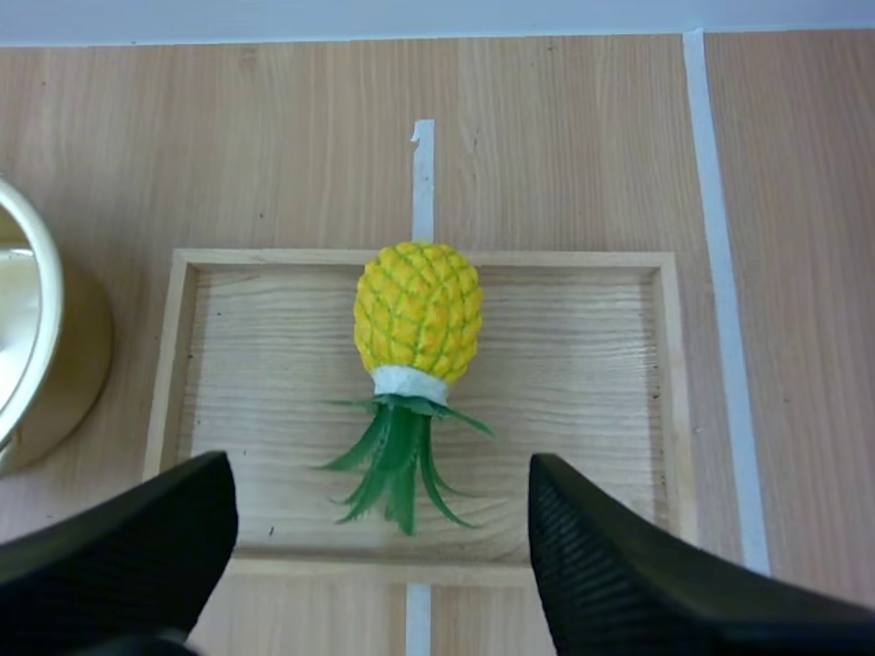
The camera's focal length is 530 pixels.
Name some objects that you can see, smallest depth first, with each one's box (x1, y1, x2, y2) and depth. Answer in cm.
1. yellow toy pineapple: [324, 243, 492, 534], 22.3 cm
2. gold metal pot: [0, 179, 112, 474], 22.3 cm
3. wooden tray: [145, 250, 697, 585], 27.4 cm

